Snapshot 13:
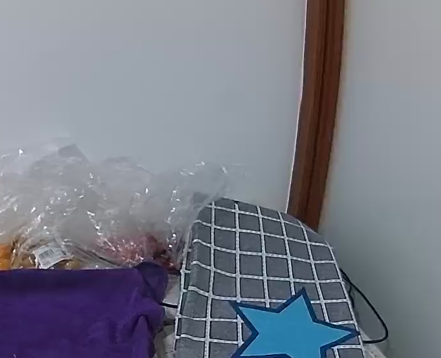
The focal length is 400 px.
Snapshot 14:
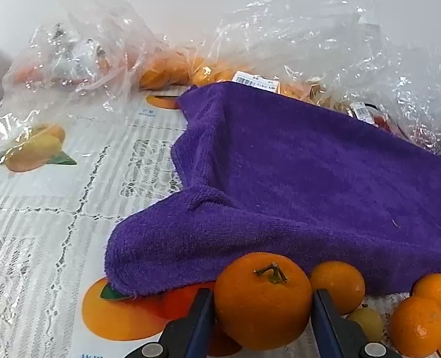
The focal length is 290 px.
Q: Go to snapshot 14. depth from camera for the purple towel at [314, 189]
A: 0.230 metres
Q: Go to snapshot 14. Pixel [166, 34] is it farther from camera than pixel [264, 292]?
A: Yep
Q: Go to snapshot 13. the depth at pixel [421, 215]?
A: 0.553 metres
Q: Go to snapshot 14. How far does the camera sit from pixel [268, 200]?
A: 0.207 metres
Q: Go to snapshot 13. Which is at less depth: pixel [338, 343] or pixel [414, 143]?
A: Pixel [338, 343]
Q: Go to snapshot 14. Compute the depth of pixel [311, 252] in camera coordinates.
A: 0.146 metres
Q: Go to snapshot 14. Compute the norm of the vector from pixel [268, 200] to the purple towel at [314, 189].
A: 0.049 metres
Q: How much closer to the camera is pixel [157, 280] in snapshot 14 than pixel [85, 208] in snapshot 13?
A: 0.468 metres
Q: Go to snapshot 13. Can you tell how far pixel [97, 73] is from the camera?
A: 0.638 metres
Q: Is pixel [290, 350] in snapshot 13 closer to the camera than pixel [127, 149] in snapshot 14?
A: Nope
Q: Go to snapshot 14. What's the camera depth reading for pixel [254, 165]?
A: 0.240 metres
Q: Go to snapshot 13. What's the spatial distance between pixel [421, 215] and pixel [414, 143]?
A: 0.110 metres
